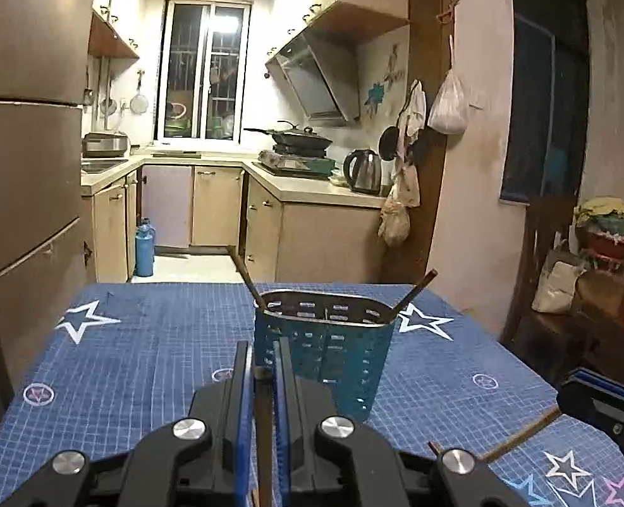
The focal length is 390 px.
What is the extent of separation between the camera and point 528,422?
17.31 inches

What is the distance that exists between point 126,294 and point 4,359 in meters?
0.327

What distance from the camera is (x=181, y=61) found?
10.045ft

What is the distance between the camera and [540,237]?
1.732 metres

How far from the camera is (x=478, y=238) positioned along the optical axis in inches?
64.61

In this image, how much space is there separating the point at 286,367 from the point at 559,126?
226.7 cm

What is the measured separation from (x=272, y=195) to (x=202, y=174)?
1.288m

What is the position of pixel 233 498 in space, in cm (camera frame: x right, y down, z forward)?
(-1.4, 4.8, 6.4)

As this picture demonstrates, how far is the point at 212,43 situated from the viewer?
10.135ft

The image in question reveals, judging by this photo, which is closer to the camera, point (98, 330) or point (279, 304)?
point (279, 304)

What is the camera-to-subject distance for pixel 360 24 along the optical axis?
1.752 meters

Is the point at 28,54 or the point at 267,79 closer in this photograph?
the point at 28,54

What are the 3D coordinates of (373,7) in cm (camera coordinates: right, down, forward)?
(31.2, -110.3, 148.3)

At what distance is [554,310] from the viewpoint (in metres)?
1.644

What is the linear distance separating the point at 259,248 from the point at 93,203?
999 millimetres

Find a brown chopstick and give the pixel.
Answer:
(263, 482)

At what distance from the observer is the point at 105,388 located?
418 millimetres

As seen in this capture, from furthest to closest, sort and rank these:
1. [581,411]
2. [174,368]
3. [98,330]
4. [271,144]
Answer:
[271,144] → [98,330] → [174,368] → [581,411]
